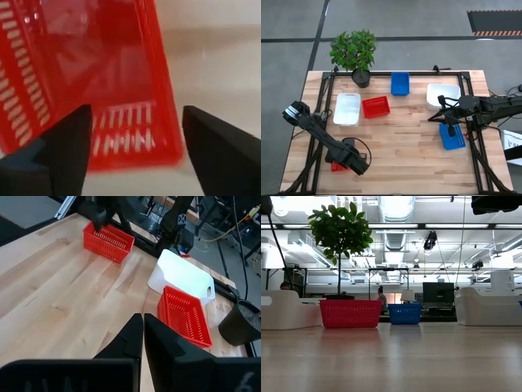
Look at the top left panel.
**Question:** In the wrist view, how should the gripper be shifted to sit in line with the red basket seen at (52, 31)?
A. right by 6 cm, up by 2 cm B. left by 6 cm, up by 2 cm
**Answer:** B

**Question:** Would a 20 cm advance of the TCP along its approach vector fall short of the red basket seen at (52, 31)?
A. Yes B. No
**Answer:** B

